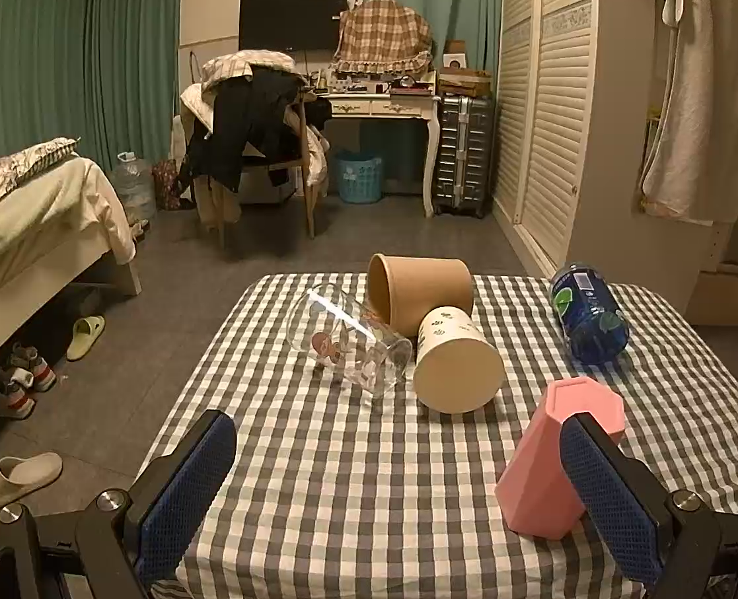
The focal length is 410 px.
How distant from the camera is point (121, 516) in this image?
63 mm

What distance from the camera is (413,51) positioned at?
7.016 feet

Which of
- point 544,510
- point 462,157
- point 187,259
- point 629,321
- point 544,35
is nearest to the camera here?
point 544,510

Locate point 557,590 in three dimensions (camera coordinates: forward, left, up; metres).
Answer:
(0.188, -0.115, -0.185)

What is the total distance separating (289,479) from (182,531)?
0.20 m

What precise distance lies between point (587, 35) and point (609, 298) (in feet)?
4.06

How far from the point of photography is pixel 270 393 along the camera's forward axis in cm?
34.7

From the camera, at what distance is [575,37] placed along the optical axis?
3.712 feet

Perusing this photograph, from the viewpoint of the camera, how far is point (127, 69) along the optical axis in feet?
8.19

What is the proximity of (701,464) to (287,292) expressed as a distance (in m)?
0.49

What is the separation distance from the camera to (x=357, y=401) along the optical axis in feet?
1.11

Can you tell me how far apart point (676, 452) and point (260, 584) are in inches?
13.28

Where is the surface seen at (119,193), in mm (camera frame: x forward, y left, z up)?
(2236, 1637, 682)

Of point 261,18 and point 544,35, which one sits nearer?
point 544,35

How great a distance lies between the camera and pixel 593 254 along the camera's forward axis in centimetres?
119.3

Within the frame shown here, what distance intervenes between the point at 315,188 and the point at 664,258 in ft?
5.16

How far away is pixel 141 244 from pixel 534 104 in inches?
85.65

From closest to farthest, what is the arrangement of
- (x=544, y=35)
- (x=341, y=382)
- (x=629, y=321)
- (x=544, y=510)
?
(x=544, y=510) < (x=341, y=382) < (x=629, y=321) < (x=544, y=35)

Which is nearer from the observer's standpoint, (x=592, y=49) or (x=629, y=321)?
(x=629, y=321)

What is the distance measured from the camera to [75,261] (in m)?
1.13

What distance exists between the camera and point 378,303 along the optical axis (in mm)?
432

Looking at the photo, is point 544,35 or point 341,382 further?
point 544,35

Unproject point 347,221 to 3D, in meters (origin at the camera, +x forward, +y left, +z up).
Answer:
(2.258, 0.125, 0.437)
